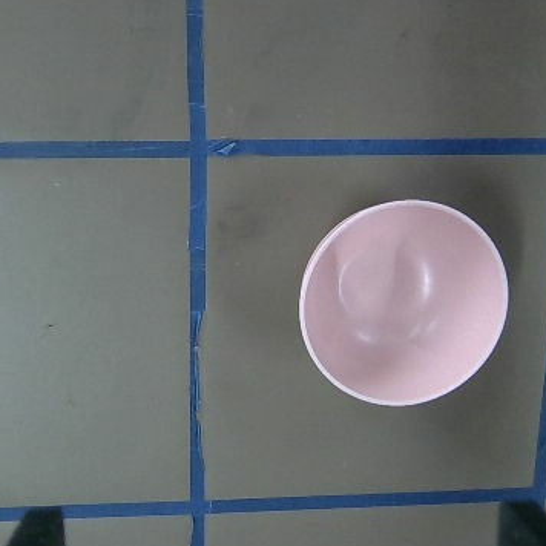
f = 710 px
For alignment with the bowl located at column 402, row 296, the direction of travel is right.
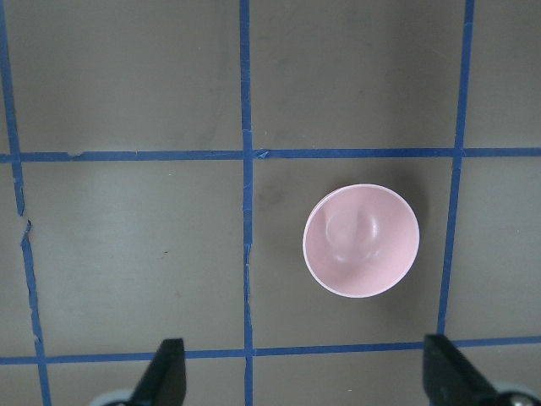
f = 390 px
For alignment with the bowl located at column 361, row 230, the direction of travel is right.
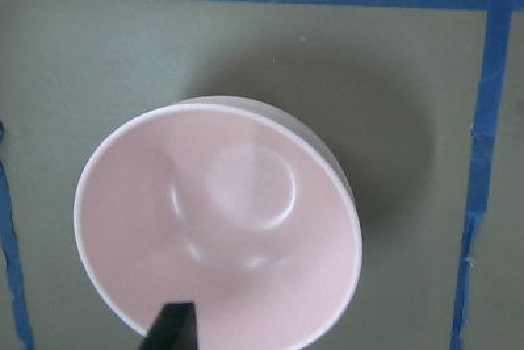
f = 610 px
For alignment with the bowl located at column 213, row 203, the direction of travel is left.
